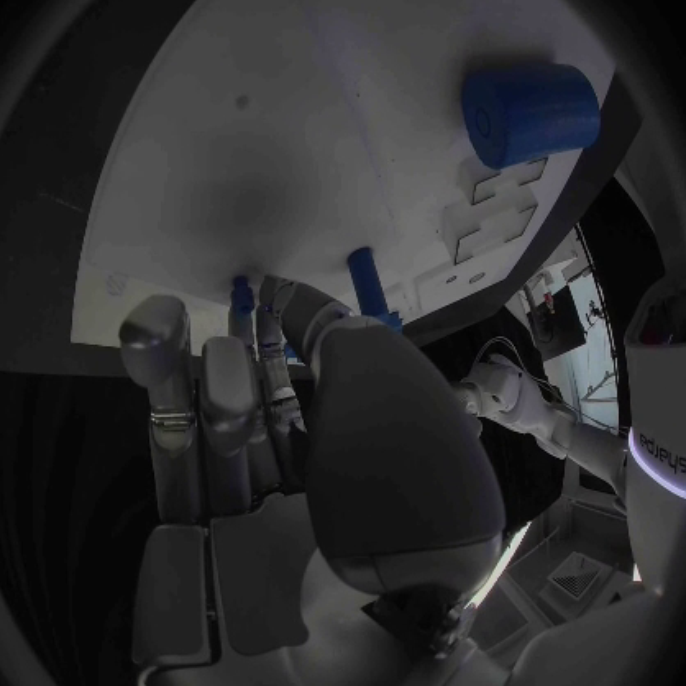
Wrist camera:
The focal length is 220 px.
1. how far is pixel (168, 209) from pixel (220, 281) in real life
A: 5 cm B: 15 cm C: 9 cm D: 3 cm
A: 5 cm
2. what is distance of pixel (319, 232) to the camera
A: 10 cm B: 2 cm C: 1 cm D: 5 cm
A: 10 cm
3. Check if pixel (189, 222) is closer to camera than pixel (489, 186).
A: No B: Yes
B: Yes
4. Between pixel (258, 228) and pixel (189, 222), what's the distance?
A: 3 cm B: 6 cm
A: 3 cm
